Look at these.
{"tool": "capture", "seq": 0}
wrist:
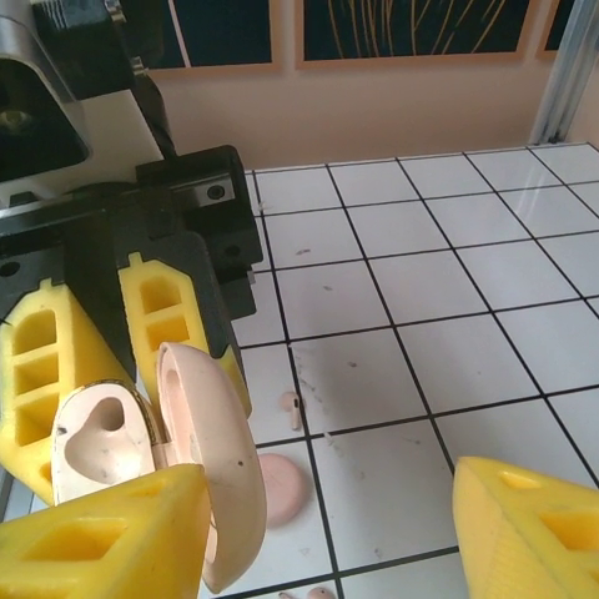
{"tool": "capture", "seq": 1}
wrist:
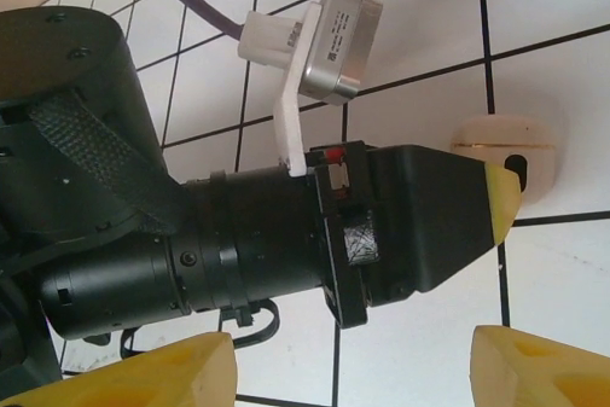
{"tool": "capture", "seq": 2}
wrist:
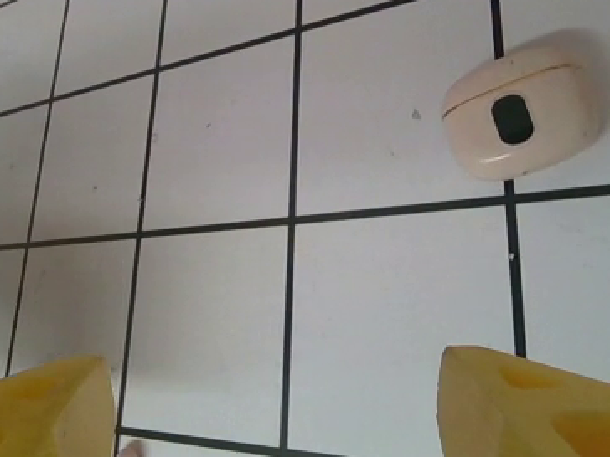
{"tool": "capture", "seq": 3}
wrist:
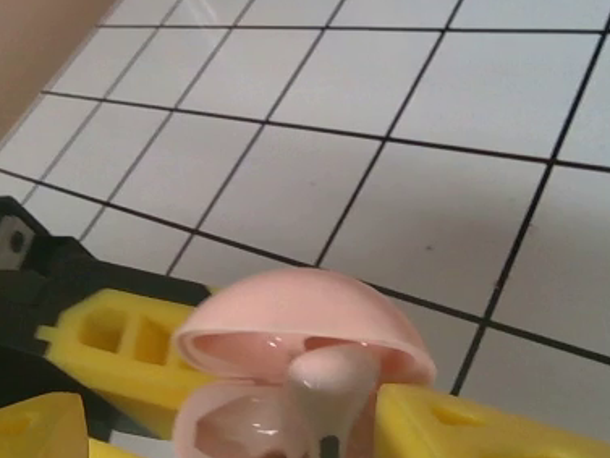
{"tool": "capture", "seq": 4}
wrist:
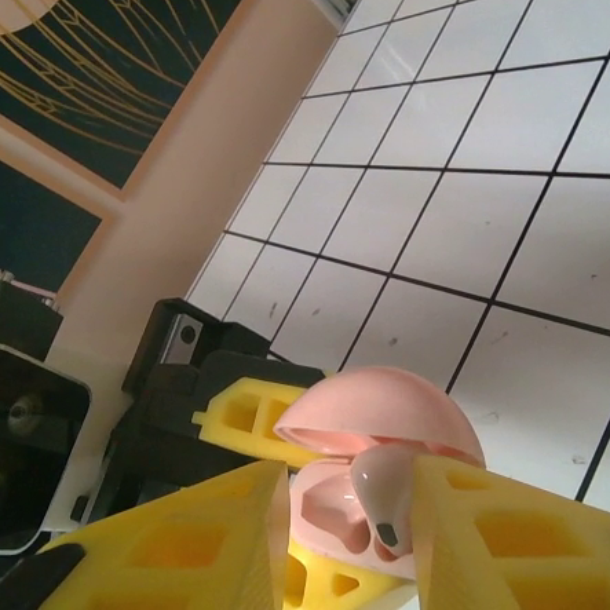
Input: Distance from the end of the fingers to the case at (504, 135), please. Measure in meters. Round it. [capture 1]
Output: About 0.18 meters
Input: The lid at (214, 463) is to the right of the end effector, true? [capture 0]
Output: Nope
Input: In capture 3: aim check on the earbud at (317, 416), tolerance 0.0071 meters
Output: Nope
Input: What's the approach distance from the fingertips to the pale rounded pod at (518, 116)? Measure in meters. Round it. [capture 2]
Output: About 0.15 meters
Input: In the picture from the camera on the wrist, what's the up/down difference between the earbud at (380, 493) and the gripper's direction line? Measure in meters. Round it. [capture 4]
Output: Down: 0.01 meters
